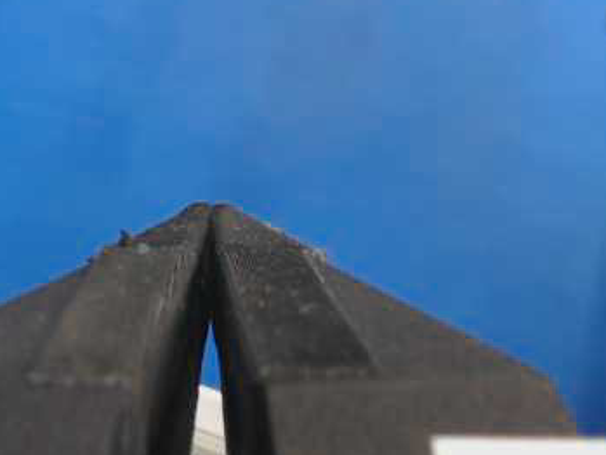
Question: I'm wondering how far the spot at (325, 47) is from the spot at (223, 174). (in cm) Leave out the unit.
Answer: 6.0

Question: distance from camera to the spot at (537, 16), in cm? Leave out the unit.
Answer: 36.2

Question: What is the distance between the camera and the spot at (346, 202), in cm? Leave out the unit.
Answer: 32.0

